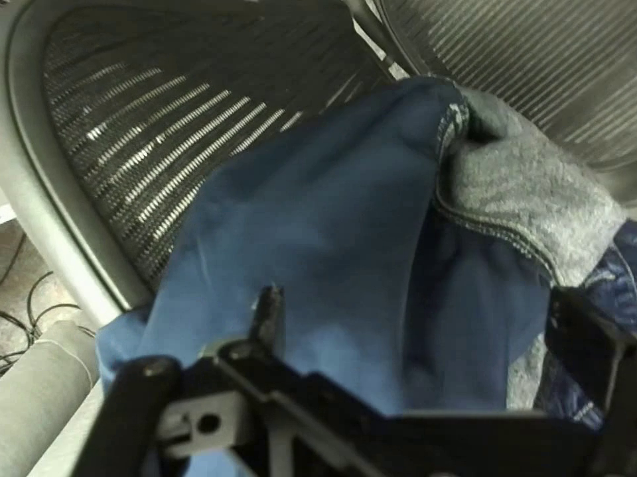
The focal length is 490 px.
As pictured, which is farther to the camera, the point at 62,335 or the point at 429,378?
the point at 62,335

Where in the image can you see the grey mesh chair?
(93, 265)

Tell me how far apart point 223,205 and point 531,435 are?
0.146m

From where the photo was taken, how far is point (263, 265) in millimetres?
193

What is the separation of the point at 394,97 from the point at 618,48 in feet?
1.859

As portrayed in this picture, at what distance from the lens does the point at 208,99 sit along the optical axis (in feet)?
0.941

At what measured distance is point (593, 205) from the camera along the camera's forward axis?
0.774 ft

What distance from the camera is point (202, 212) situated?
202 mm

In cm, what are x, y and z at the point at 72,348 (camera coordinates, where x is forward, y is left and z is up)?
(118.2, 59.5, -26.8)

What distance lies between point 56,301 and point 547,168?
139.5 centimetres

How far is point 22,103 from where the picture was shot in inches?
7.98

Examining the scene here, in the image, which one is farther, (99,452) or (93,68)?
(93,68)

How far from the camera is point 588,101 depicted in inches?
26.47

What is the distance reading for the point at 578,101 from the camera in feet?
2.224

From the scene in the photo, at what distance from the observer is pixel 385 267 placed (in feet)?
0.679

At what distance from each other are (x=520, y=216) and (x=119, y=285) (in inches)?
7.26

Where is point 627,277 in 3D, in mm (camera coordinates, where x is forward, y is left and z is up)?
(347, -221, -28)

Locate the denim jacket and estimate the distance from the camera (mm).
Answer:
(318, 219), 205 mm

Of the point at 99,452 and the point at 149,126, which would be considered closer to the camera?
the point at 99,452
